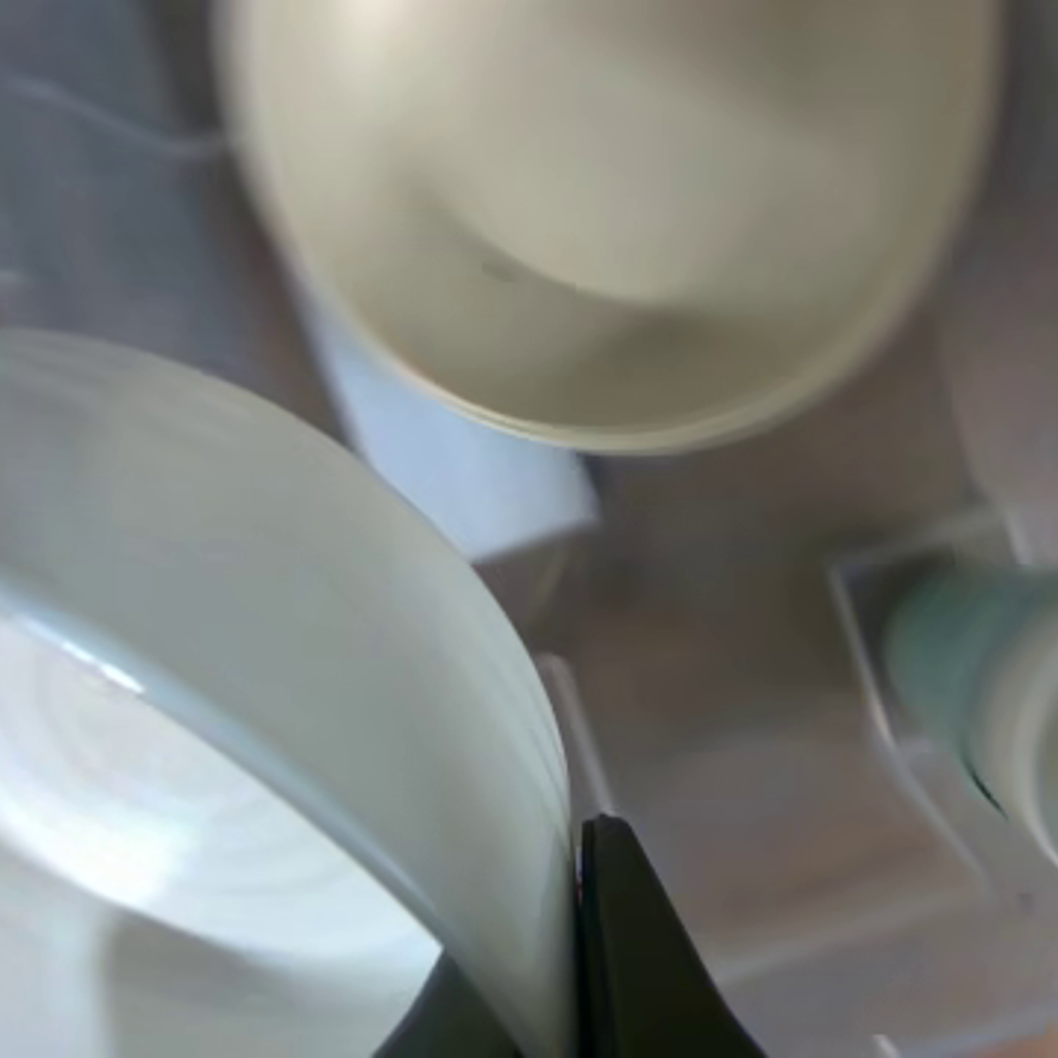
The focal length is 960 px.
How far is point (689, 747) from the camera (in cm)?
35.1
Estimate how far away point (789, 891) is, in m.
0.356
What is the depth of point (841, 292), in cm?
28.6
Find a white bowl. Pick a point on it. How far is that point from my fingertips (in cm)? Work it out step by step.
Where the fingertips would meet: pixel (568, 869), depth ~ 9.5 cm
White bowl: pixel (612, 195), depth ~ 32.4 cm
Ahead = object depth - fingertip depth = 32.4 - 9.5 = 22.9 cm
Right of the fingertips ~ 1.3 cm
Down from the fingertips ~ -14.8 cm
Distance = sqrt(ahead**2 + right**2 + down**2) = sqrt(22.9**2 + 1.3**2 + (-14.8)**2) = 27.3 cm
